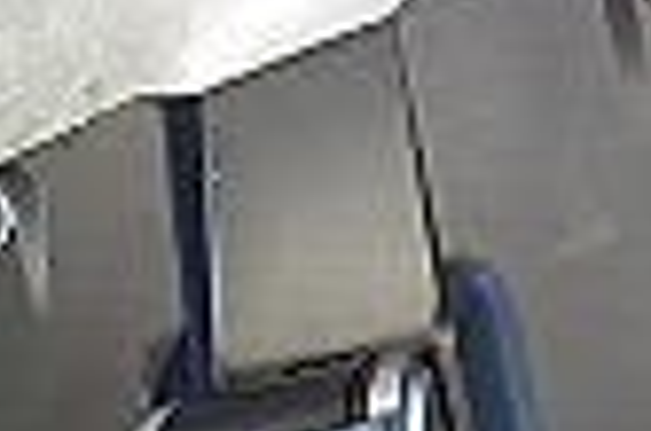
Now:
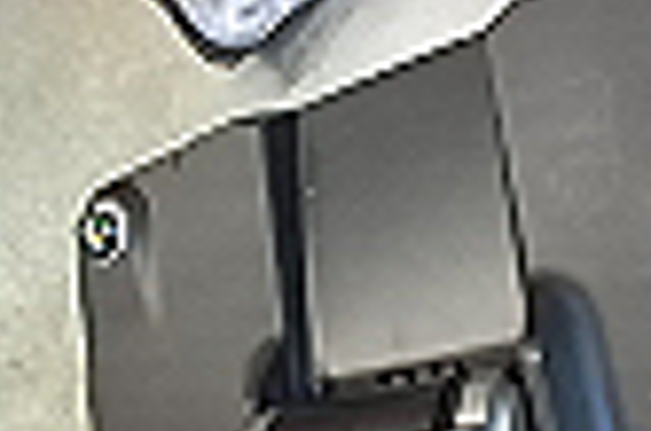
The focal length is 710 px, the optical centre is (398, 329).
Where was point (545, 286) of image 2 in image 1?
[458, 270]
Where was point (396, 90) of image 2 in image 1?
[304, 73]
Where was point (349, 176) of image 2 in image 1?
[255, 160]
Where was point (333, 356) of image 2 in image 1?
[238, 347]
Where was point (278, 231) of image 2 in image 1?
[179, 216]
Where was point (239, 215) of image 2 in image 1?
[136, 200]
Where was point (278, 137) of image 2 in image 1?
[180, 120]
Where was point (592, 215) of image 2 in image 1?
[504, 197]
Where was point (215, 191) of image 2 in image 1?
[110, 175]
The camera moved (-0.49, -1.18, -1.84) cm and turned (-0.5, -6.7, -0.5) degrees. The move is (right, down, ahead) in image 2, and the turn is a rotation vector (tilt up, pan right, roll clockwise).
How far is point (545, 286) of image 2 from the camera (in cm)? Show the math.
In image 1: (458, 270)
Lens distortion: small
With the camera's turn undone = (458, 270) rotated by (0.5, 6.7, 0.5) degrees = (543, 264)
Disparity in y = 264 - 286 = -22 px
Pixels from centre = 264 - 329 = -65 px
Depth = (focal length * move down - pixels from centre * move ahead) / disparity = (710 * (-1.18) - (-65) * (-1.84)) / (-22) = (-837.8 - 119.6) / (-22) = -957.4 / (-22) = 43.5 cm
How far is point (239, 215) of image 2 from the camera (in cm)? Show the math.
In image 1: (136, 200)
Lens distortion: small
With the camera's turn undone = (136, 200) rotated by (0.5, 6.7, 0.5) degrees = (228, 196)
Disparity in y = 196 - 215 = -19 px
Pixels from centre = 196 - 329 = -133 px
Depth = (focal length * move down - pixels from centre * move ahead) / disparity = (710 * (-1.18) - (-133) * (-1.84)) / (-19) = (-837.8 - 244.72) / (-19) = -1082.52 / (-19) = 57.0 cm
